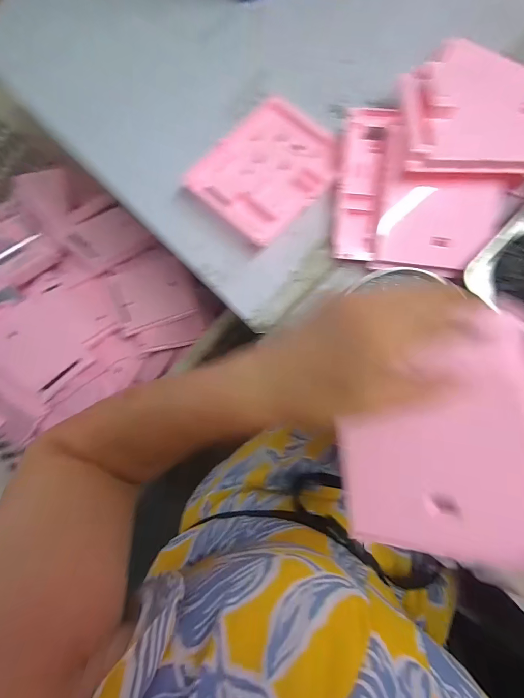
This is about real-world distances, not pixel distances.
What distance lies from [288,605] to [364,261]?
31.4cm

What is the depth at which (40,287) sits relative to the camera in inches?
28.29

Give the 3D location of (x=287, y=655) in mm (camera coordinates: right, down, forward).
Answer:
(14, 163, 180)

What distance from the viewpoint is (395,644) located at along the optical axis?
21.6cm

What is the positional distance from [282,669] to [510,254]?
1.265ft

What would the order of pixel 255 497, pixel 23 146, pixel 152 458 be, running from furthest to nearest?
pixel 23 146 > pixel 255 497 > pixel 152 458

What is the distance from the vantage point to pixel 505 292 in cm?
33.0

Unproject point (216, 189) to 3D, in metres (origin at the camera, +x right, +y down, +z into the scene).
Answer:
(-0.052, -0.184, 0.388)

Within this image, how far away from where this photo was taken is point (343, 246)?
0.367 meters

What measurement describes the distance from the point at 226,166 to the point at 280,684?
44.6cm

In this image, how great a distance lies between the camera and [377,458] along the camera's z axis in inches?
9.19

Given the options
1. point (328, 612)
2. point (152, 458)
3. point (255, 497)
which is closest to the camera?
point (328, 612)

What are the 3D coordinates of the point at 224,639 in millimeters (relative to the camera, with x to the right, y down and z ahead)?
(-19, 153, 178)

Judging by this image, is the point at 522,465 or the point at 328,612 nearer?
the point at 522,465

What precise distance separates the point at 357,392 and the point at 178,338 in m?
0.599

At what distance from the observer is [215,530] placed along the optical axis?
1.274 feet

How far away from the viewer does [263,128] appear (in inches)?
15.69

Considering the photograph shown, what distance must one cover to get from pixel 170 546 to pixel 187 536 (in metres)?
0.023

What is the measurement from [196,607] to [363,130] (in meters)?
0.448

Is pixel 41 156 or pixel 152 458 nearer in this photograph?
pixel 152 458

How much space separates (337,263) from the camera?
373 millimetres

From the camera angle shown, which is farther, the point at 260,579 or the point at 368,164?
the point at 368,164

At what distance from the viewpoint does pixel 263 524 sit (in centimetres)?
36.8
